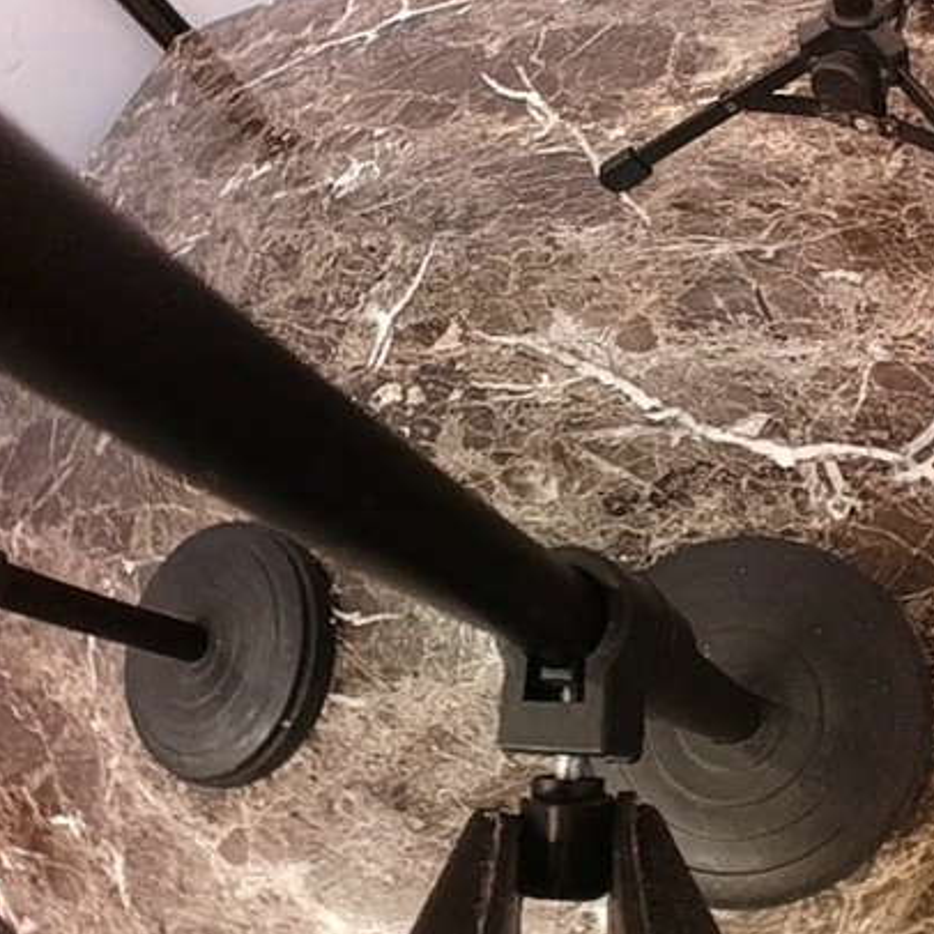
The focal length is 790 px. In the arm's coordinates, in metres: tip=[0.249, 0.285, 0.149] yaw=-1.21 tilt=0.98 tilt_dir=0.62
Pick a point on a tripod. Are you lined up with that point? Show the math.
Tripod: at (850, 56)
Spot straight below the gripper: (726, 824)
Gap right in the picture ≈ 0.080 m
Gap up in the picture ≈ 0.235 m
Picture right, in the arm's axes = (cos(yaw), sin(yaw)) = (cos(-1.21), sin(-1.21)) = (0.353, -0.936)
Picture up, in the arm's axes = (-sin(yaw), cos(yaw)) = (0.936, 0.353)
Move = gap right · picture right + gap up · picture up = 0.080 · (0.353, -0.936) + 0.235 · (0.936, 0.353) = (0.248, 0.008) m
Target = tip + move = (0.249, 0.285) + (0.248, 0.008) = (0.497, 0.293) m
Length of the move = √(0.248² + 0.008²) = 0.248 m
Lined up (within 0.02 m)? 0.248 ≥ 0.02, so no
